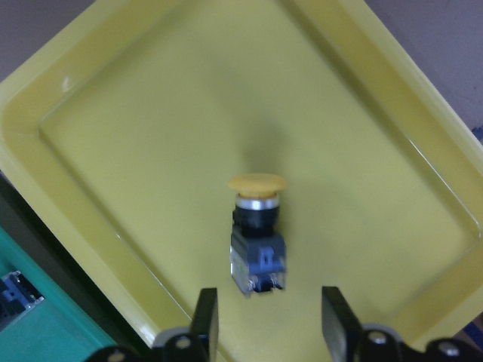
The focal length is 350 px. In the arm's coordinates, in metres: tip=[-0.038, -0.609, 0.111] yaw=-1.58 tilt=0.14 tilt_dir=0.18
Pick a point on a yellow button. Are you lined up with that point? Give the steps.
Yellow button: pixel (256, 234)
Going straight down, the gripper lands at: (265, 277)
Offset right in the image: about -0.004 m
Offset up in the image: about 0.026 m
Image right, in the arm's axes = (cos(yaw), sin(yaw)) = (cos(-1.58), sin(-1.58)) = (-0.009, -1.000)
Image up, in the arm's axes = (-sin(yaw), cos(yaw)) = (1.000, -0.009)
Move = offset right * image right + offset up * image up = -0.004 * (-0.009, -1.000) + 0.026 * (1.000, -0.009) = (0.026, 0.004) m
Target = tip + move = (-0.038, -0.609) + (0.026, 0.004) = (-0.012, -0.605) m
Distance to move = sqrt(0.026^2 + 0.004^2) = 0.026 m
Lined up (within 0.02 m)? 0.026 >= 0.02, so no
